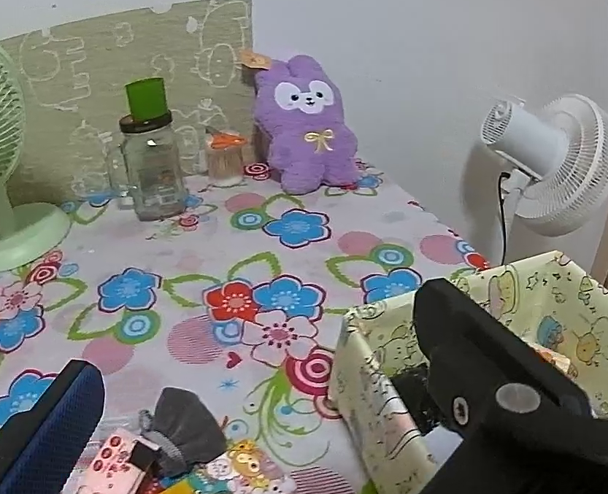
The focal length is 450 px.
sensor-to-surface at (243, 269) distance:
48.9 centimetres
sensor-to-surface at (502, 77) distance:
83.7 centimetres
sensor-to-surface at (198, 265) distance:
49.9 centimetres
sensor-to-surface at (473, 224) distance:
101.2 centimetres
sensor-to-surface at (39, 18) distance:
51.4 centimetres
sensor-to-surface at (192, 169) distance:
72.3 centimetres
